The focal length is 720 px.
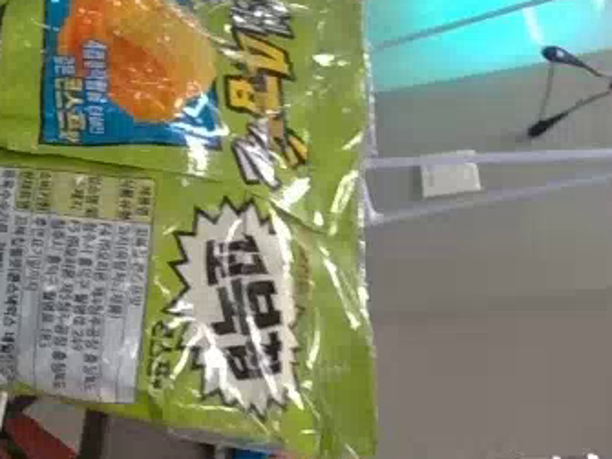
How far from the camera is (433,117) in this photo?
5.705ft

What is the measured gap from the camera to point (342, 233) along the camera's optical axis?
207 mm

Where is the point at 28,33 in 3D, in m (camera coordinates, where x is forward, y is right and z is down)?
(0.196, -0.077, -0.054)

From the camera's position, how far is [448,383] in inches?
63.72

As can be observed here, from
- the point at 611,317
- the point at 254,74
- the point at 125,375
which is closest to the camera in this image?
the point at 125,375

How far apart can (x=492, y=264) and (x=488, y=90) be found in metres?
0.486

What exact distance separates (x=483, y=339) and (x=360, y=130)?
4.405 feet

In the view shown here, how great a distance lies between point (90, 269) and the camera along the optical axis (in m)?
0.173

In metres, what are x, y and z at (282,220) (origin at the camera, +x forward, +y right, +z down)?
(0.194, -0.007, -0.002)

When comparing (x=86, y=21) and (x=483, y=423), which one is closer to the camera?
(x=86, y=21)

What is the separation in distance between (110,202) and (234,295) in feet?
0.129

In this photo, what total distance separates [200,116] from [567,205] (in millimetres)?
1369

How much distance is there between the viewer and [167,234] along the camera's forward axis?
0.180 metres

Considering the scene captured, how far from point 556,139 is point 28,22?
59.37 inches

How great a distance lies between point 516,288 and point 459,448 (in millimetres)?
607

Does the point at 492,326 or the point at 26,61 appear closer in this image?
the point at 26,61

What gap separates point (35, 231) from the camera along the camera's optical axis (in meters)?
0.174

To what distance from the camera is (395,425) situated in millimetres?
1771

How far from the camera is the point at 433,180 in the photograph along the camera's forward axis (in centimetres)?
156.6

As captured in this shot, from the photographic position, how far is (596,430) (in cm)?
171.1

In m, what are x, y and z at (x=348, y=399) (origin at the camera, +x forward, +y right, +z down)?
(0.189, 0.011, 0.045)

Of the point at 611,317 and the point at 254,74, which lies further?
the point at 611,317

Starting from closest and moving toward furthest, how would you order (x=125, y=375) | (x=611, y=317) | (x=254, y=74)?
(x=125, y=375), (x=254, y=74), (x=611, y=317)
